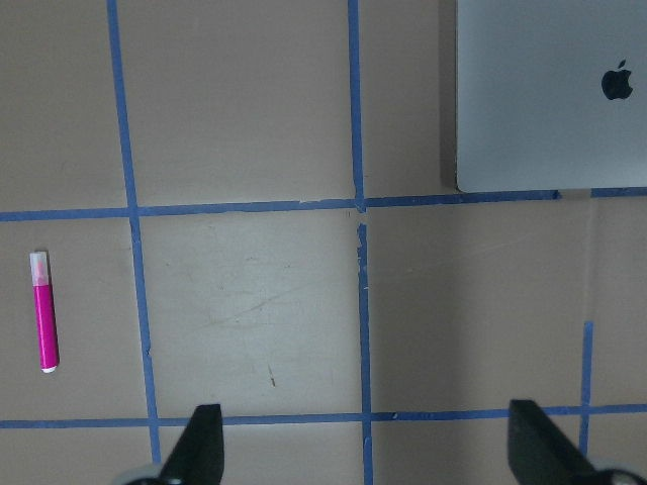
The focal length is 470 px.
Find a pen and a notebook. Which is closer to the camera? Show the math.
Pen: pixel (43, 310), depth ~ 50.2 cm
Notebook: pixel (546, 90), depth ~ 45.4 cm
Comparison: 45.4 < 50.2
Answer: notebook
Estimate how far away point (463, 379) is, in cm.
50.8
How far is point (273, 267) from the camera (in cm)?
49.2
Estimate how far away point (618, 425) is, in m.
0.51
